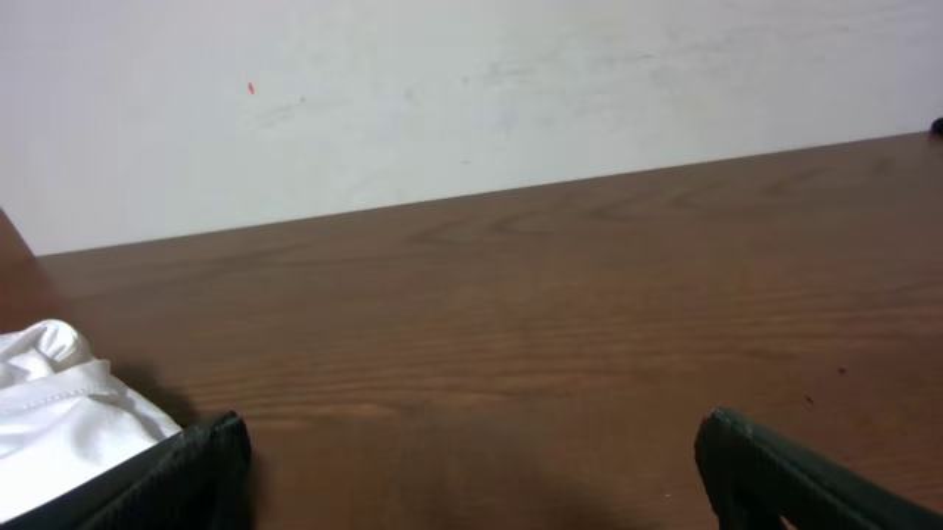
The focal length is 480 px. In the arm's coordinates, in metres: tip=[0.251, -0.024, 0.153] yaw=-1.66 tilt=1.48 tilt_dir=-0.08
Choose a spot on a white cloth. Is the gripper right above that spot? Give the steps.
White cloth: pixel (80, 421)
Spot straight below the gripper: below the image
Gap right in the image ≈ -0.185 m
Gap up in the image ≈ 0.081 m
Image right, in the arm's axes = (cos(yaw), sin(yaw)) = (cos(-1.66), sin(-1.66)) = (-0.089, -0.996)
Image up, in the arm's axes = (-sin(yaw), cos(yaw)) = (0.996, -0.089)
Move = gap right * image right + gap up * image up = -0.185 * (-0.089, -0.996) + 0.081 * (0.996, -0.089) = (0.097, 0.177) m
New position = tip + move = (0.251, -0.024) + (0.097, 0.177) = (0.348, 0.153) m
Distance to move = sqrt(0.097^2 + 0.177^2) = 0.202 m
Lined up (within 0.02 m)? 0.202 >= 0.02, so no
